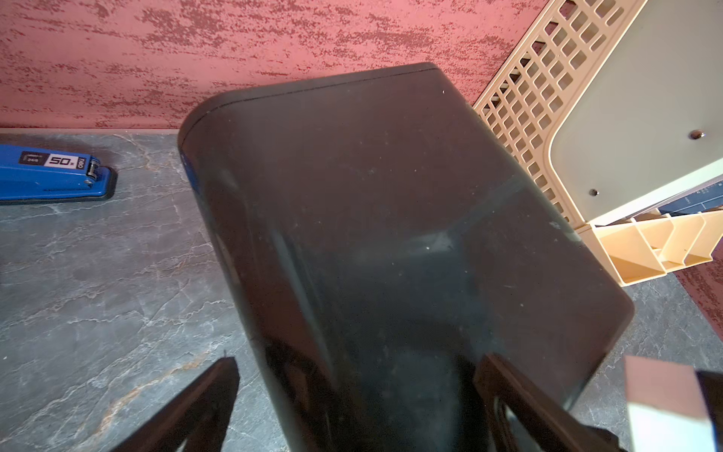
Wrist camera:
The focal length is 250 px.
How far off is the blue stapler seen at (69,181) from the hand's fingertips in inches?
Answer: The distance from the fingertips to the blue stapler seen at (69,181) is 12.8 inches.
